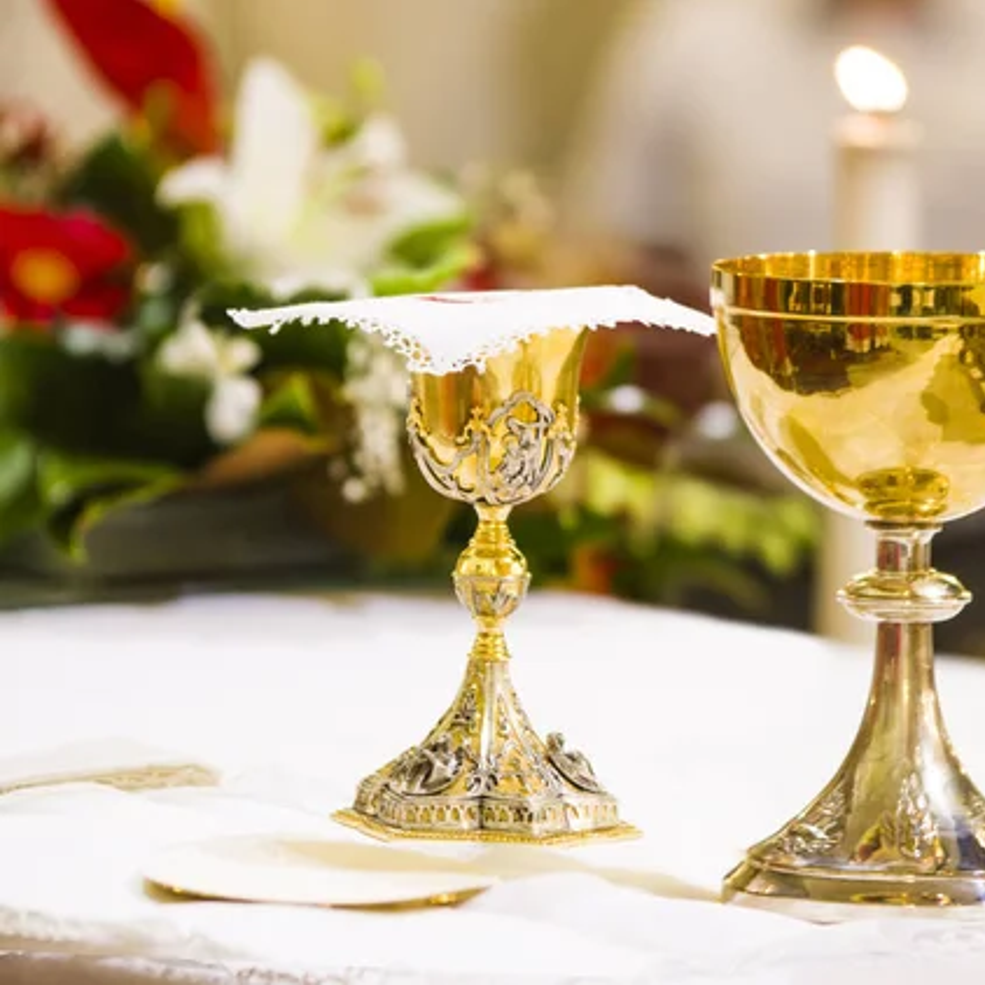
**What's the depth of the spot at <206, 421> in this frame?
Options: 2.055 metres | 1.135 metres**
2.055 metres

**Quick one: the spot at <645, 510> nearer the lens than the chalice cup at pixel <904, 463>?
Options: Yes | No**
No

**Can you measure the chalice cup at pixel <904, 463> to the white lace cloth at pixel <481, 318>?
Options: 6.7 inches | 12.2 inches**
6.7 inches

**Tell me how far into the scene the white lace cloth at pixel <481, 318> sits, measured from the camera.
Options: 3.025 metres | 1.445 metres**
1.445 metres

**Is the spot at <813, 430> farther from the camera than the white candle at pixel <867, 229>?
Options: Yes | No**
No

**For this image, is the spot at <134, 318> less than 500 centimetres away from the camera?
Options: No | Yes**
Yes

